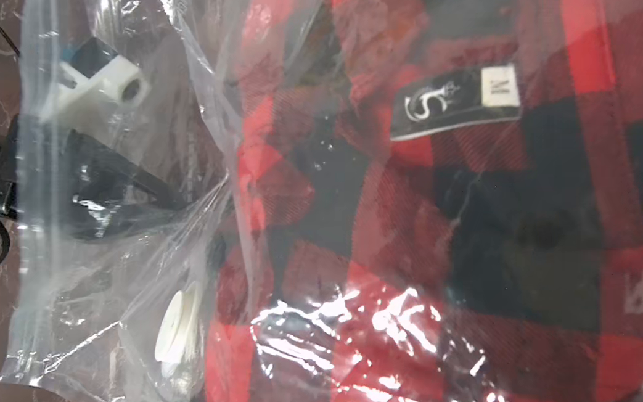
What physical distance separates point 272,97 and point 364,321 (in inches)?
3.68

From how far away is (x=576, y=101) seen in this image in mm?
105

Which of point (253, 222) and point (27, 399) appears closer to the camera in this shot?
point (253, 222)

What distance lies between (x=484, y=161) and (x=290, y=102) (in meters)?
0.083

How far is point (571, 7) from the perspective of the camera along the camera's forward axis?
111mm

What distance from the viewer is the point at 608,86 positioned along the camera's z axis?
0.333 feet

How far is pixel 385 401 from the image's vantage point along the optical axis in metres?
0.132

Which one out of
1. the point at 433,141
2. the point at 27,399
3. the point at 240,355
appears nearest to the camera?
the point at 433,141

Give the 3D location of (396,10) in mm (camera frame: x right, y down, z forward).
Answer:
(27, -61, 146)

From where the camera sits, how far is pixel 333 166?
0.150 meters

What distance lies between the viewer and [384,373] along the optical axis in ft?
0.436

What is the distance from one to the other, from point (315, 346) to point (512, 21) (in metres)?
0.118

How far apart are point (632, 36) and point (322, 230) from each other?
0.108 m

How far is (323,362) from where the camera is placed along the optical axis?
14.4cm

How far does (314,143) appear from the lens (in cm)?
15.7

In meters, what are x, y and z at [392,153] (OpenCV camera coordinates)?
(0.024, -0.014, 0.135)

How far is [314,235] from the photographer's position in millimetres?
151

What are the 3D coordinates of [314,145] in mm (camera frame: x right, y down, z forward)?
(-1, -18, 157)

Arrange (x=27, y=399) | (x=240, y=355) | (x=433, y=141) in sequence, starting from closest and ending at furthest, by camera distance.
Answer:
(x=433, y=141), (x=240, y=355), (x=27, y=399)

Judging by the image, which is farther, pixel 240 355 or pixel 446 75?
pixel 240 355

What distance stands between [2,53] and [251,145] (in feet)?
2.157

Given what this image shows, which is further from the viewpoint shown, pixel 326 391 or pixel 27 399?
pixel 27 399
